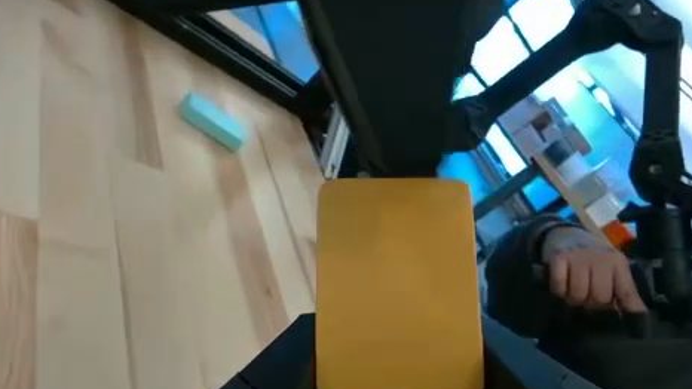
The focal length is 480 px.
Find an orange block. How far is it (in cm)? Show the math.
Location: (398, 333)
Edge pixels: (318, 288), (477, 288)
Span in the image = 477 - 318 = 159 px
Real span: about 3.1 cm
Distance = focal length * real span / span in the image = 480 * 3.1 / 159 = 9.4 cm
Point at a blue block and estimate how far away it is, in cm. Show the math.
Location: (201, 113)
Edge pixels: (183, 101), (244, 141)
Span in the image = sqrt((244 - 183)^2 + (141 - 101)^2) = 73 px
Real span: about 6.4 cm
Distance = focal length * real span / span in the image = 480 * 6.4 / 73 = 42.1 cm
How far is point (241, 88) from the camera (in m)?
0.568
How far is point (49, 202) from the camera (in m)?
0.272
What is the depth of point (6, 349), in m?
0.210
